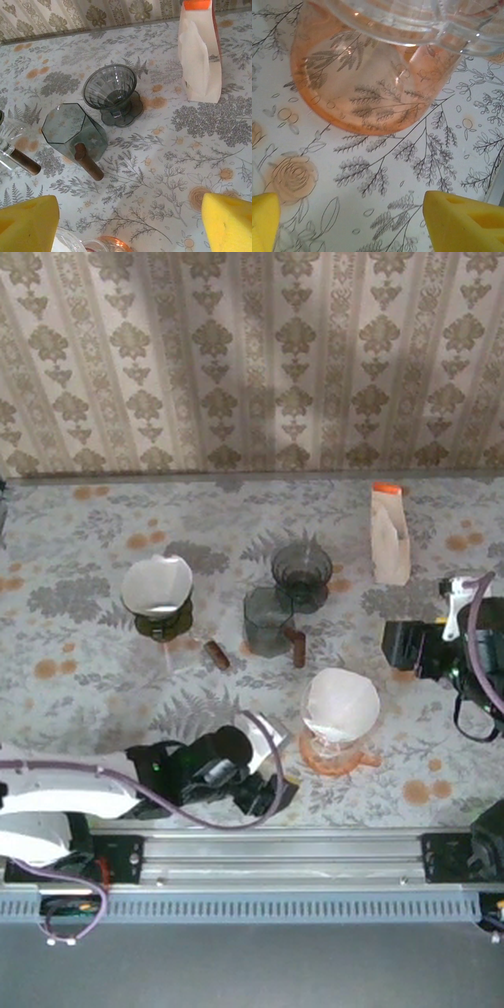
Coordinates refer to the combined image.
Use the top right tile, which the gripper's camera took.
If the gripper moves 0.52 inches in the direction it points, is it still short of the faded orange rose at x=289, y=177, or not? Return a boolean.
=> true
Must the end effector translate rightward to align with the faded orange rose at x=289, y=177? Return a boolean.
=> false
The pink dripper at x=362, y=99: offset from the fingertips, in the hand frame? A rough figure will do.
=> right: 0 inches, then up: 1 inch, then forward: 3 inches
